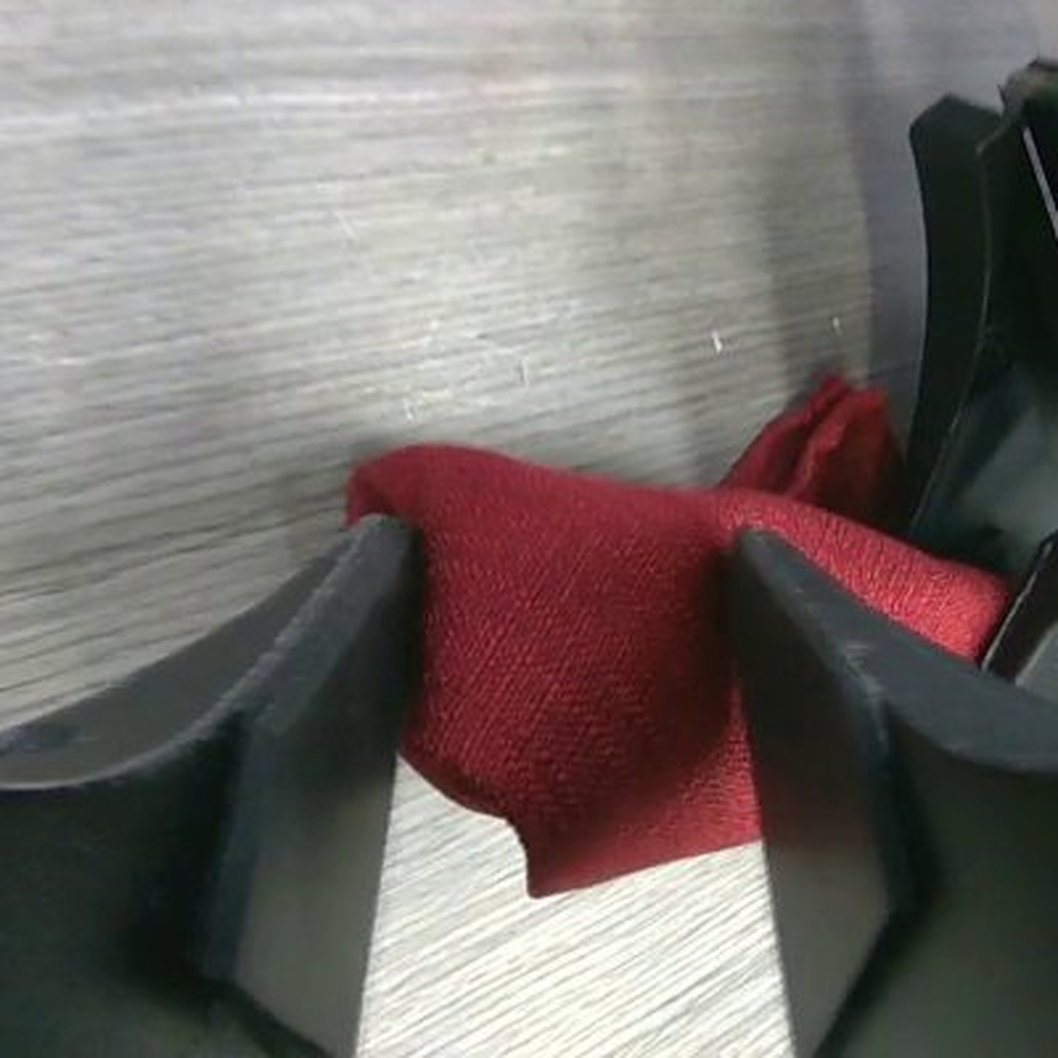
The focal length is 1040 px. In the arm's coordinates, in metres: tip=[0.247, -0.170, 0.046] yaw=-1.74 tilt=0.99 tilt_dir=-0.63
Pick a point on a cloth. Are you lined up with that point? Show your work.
Cloth: at (577, 712)
Where the gripper would land if lowered vertically: (571, 556)
Error right in the image ≈ -0.007 m
Error up in the image ≈ -0.018 m
Image right, in the arm's axes = (cos(yaw), sin(yaw)) = (cos(-1.74), sin(-1.74)) = (-0.168, -0.986)
Image up, in the arm's axes = (-sin(yaw), cos(yaw)) = (0.986, -0.168)
Move = error right × image right + error up × image up = -0.007 × (-0.168, -0.986) + (-0.018) × (0.986, -0.168) = (-0.017, 0.010) m
Target = tip + move = (0.247, -0.170) + (-0.017, 0.010) = (0.230, -0.160) m
Distance to move = √((-0.017)² + 0.010²) = 0.01972 m
Lined up (within 0.02 m)? 0.01972 < 0.02, so yes
